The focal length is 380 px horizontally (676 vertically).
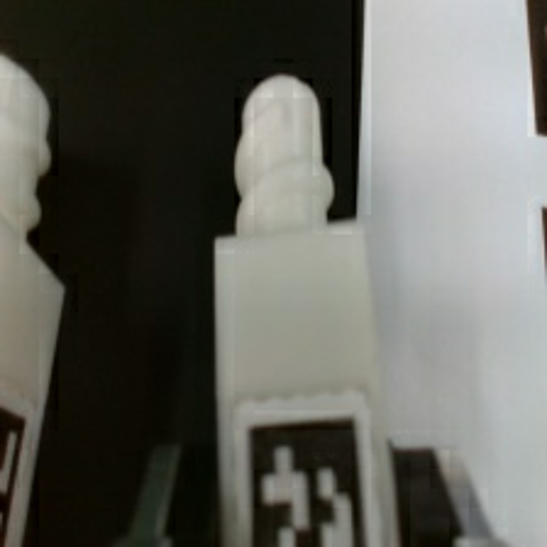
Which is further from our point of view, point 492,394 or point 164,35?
point 164,35

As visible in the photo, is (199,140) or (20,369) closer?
(20,369)

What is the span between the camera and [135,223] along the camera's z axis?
0.370ft

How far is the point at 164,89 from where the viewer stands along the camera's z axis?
0.403 feet

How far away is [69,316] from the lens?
0.350ft

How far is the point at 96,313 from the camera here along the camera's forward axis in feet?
0.350

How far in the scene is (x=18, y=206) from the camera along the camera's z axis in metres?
0.094

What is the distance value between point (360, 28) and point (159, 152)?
0.223 feet

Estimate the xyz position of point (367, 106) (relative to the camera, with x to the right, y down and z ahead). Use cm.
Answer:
(2.8, -2.9, 12.0)

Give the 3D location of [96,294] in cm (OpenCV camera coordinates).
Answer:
(-5.0, 0.4, 10.8)

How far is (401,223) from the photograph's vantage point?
11.2 centimetres

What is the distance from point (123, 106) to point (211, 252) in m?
0.041

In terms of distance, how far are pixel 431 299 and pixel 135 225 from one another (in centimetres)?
8.5

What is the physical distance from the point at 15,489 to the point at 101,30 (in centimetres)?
8.3

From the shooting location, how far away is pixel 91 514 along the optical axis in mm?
96

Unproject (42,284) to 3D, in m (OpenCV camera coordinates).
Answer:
(-0.060, 0.002, 0.099)

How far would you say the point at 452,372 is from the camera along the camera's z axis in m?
0.102

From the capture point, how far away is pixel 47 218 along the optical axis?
0.113 meters

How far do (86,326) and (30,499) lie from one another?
0.027 meters

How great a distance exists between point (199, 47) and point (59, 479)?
0.081m

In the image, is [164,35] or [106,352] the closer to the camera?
[106,352]
